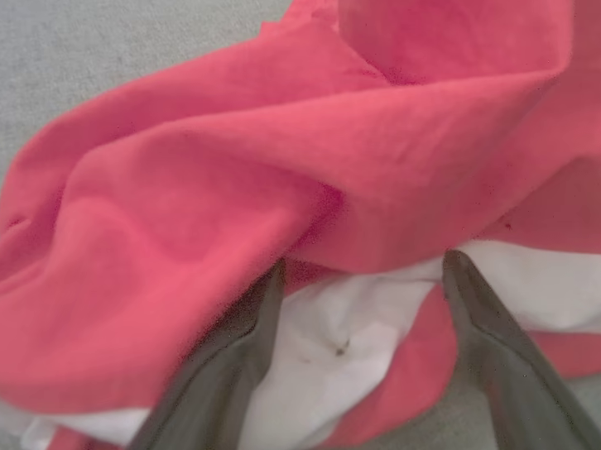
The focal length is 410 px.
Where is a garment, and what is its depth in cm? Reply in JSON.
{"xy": [329, 154], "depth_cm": 7.7}
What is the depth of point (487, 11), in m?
0.088
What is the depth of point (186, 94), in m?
0.099
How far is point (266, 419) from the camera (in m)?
0.092
